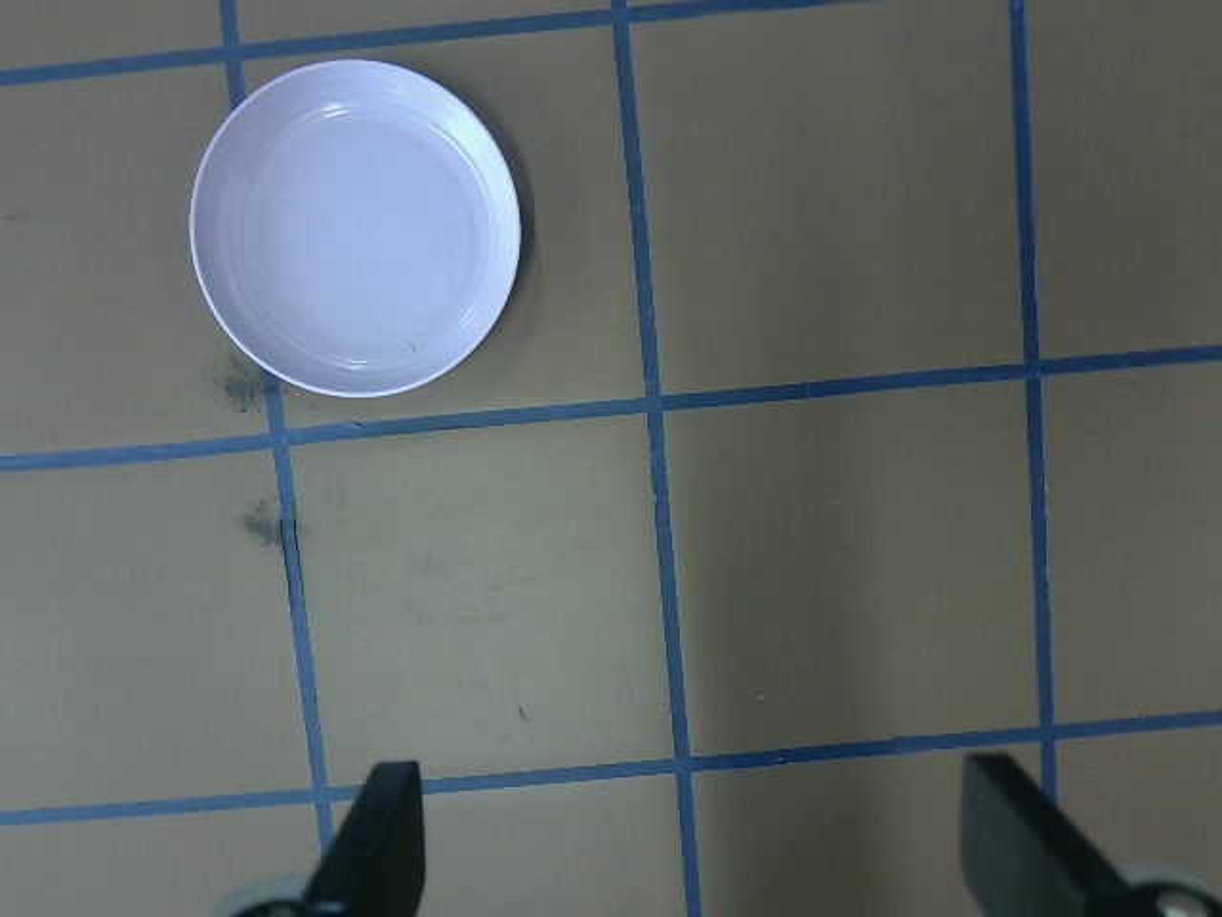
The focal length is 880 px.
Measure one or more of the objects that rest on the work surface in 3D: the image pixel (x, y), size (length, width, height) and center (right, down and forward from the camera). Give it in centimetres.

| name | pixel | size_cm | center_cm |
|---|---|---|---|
| white plate | [356, 226] | [19.4, 19.0, 2.3] | [-15.4, -13.9, 54.4] |

